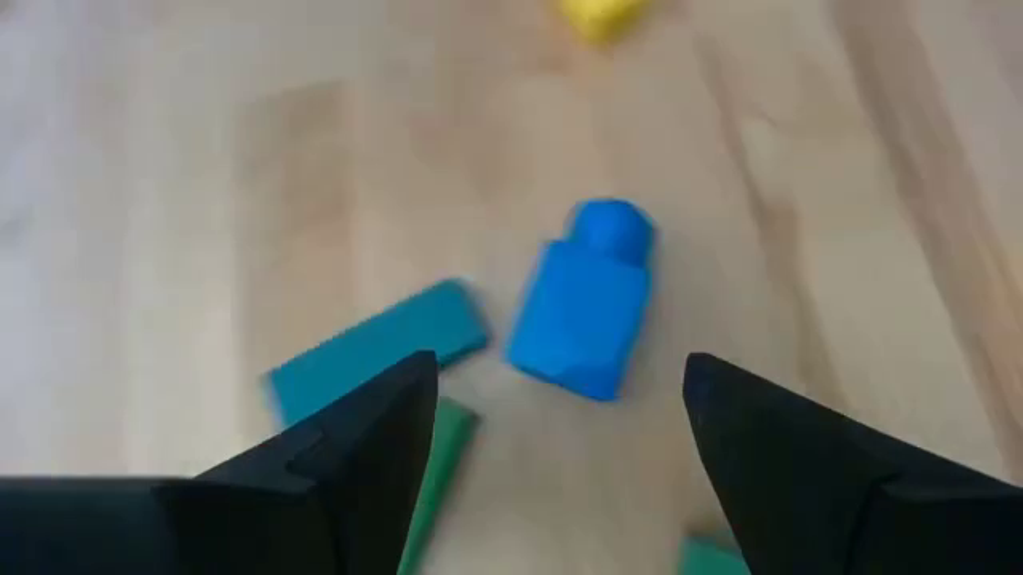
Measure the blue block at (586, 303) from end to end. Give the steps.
Physical size ~ 5.6 cm
Edges: (557, 384), (625, 201)
Apparent size = sqrt((625 - 557)**2 + (384 - 201)**2) = 195 px
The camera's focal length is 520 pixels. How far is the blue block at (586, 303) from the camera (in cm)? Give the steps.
Distance = focal length * physical size / apparent size = 520 * 5.6 / 195 = 14.9 cm
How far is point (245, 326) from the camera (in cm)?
18.9
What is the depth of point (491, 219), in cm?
18.5
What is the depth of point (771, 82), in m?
0.182
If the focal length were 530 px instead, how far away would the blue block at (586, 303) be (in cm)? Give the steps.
Distance = focal length * physical size / apparent size = 530 * 5.6 / 195 = 15.2 cm
